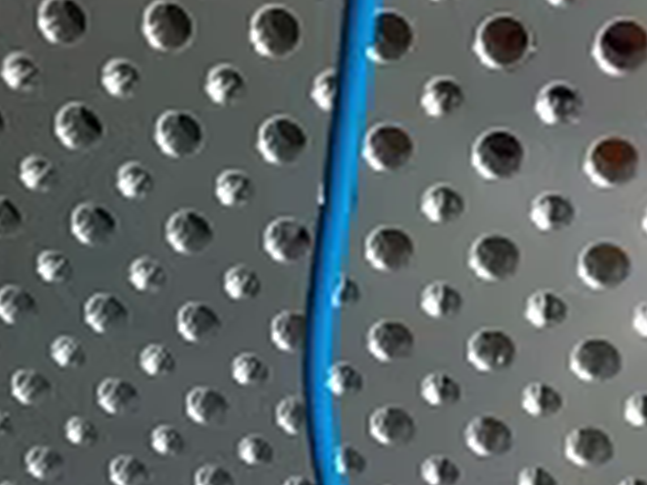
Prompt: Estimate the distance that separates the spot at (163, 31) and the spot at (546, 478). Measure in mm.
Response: 116 millimeters.

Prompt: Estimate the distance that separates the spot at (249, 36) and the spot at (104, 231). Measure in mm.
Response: 56 millimeters.

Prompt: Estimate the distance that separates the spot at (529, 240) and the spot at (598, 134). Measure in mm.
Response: 24 millimeters.

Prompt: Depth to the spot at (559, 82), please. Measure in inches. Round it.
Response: 9 inches.

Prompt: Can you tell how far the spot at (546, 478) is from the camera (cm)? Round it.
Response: 26 centimeters.

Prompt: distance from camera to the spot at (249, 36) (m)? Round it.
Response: 0.23 meters.

